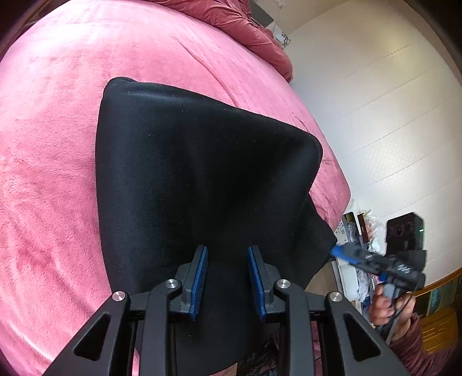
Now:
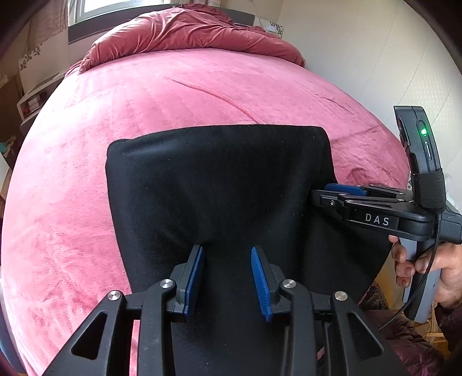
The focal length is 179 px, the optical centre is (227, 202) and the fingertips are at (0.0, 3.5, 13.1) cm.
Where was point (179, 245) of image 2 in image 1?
[174, 206]
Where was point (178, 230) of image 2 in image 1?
[177, 192]
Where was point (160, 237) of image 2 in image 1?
[154, 195]
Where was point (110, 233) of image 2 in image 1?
[81, 175]
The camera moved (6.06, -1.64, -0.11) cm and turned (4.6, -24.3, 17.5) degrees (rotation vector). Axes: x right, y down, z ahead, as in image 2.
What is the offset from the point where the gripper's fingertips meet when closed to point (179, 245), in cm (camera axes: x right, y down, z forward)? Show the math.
In image 1: (174, 206)
Lens distortion: small
Corrected for the turn = (174, 206) rotated by (-4.6, 24.3, -17.5) degrees = (256, 224)
Disparity in x = 256 - 179 = 77 px
Pixels from centre = 256 - 227 = 29 px
Depth = (focal length * move right - pixels from centre * move ahead) / disparity = (179 * 6.06 - 29 * (-0.11)) / 77 = (1084.74 - (-3.19)) / 77 = 1087.93 / 77 = 14.1 cm
Right of the camera = (x - centre x) * depth / focal length = (179 - 227) * 14.1 / 179 = -3.8 cm
Down from the camera = (y - centre y) * depth / focal length = (245 - 202) * 14.1 / 179 = 3.4 cm
From the fingertips = (right, down, depth) - fingertips = (-3.8, 3.4, 14.1) - (0.0, 3.5, 13.1) = (-3.8, -0.1, 1.0) cm
Between the fingers? maybe
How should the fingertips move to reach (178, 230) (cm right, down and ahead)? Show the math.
In image 1: (177, 192)
Lens distortion: small
Corrected for the turn = (177, 192) rotated by (-4.6, 24.3, -17.5) degrees = (255, 210)
Disparity in x = 255 - 178 = 77 px
Pixels from centre = 255 - 227 = 28 px
Depth = (focal length * move right - pixels from centre * move ahead) / disparity = (179 * 6.06 - 28 * (-0.11)) / 77 = (1084.74 - (-3.08)) / 77 = 1087.82 / 77 = 14.1 cm
Right of the camera = (x - centre x) * depth / focal length = (178 - 227) * 14.1 / 179 = -3.9 cm
Down from the camera = (y - centre y) * depth / focal length = (230 - 202) * 14.1 / 179 = 2.2 cm
From the fingertips = (right, down, depth) - fingertips = (-3.9, 2.2, 14.1) - (0.0, 3.5, 13.1) = (-3.9, -1.3, 1.0) cm
Between the fingers? maybe
